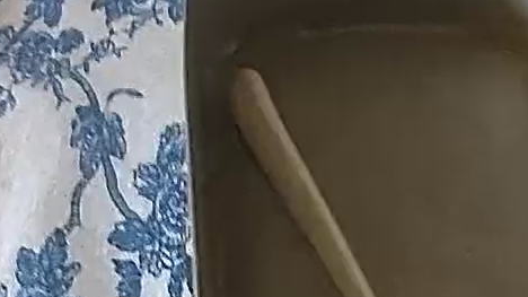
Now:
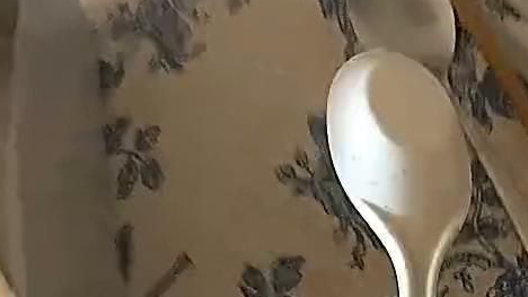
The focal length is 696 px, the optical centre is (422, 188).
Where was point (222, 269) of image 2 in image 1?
out of view
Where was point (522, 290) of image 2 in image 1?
out of view
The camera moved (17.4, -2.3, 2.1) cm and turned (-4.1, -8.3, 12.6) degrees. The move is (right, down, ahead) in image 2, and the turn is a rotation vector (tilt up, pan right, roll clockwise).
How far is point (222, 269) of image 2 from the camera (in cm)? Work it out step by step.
Match in image 1: out of view, so can't triangulate
Estimated depth ≈ 16.8 cm
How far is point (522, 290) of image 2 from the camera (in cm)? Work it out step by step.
Match in image 1: out of view, so can't triangulate
Estimated depth ≈ 16.2 cm
